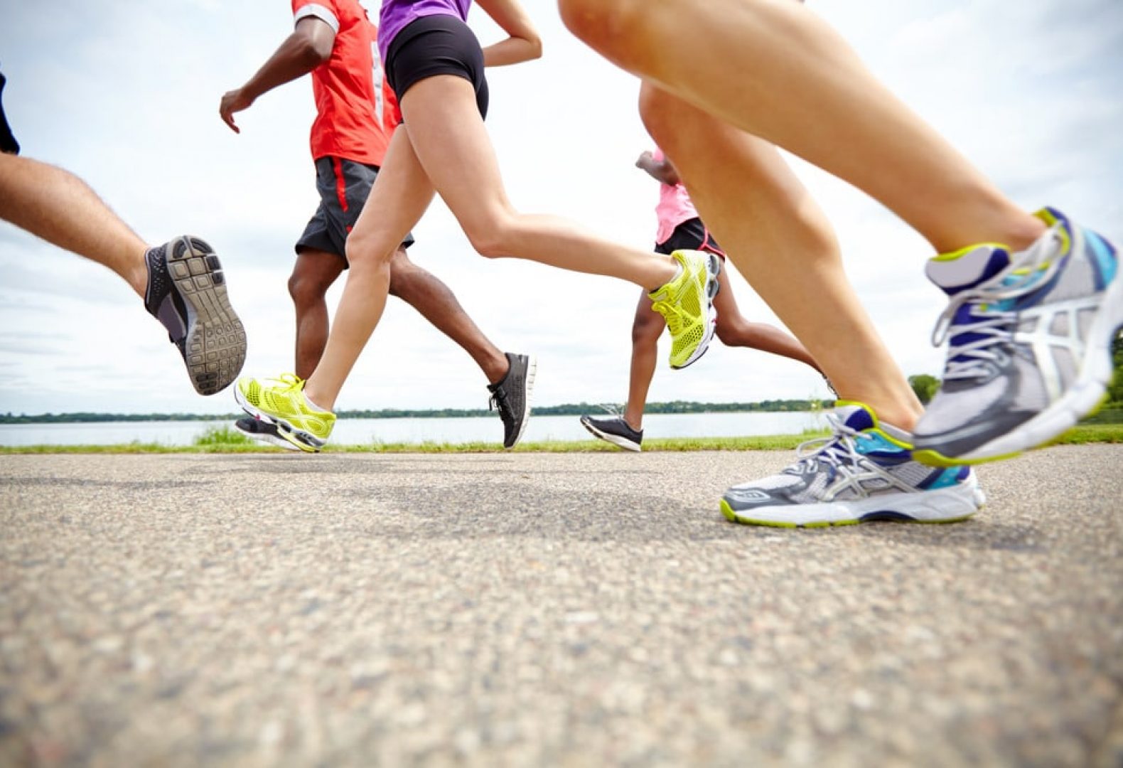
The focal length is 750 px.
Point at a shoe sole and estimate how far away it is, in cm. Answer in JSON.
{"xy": [871, 510], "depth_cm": 82.1}
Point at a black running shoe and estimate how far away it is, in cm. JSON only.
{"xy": [195, 311], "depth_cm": 111.8}
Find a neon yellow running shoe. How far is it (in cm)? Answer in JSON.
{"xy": [689, 306], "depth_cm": 135.3}
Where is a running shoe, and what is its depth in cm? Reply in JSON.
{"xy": [856, 482], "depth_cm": 83.3}
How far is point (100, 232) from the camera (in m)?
1.072
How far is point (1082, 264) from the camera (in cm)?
68.6
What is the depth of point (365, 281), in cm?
159.4
